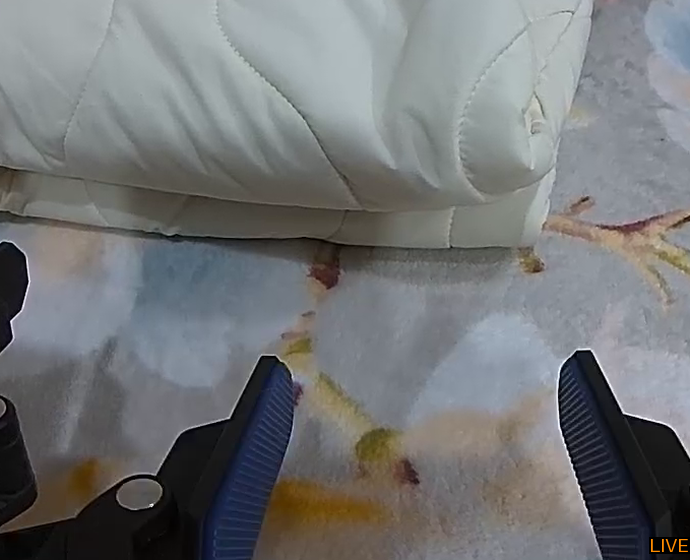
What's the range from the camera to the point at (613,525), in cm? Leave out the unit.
8.4
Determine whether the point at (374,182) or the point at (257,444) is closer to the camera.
point at (257,444)
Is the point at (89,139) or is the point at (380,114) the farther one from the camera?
point at (89,139)
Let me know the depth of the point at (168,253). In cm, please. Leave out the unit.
23.0
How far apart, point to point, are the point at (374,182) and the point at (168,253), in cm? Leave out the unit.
10.5
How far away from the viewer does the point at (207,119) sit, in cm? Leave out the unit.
16.5
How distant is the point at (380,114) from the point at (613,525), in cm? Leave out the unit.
10.9
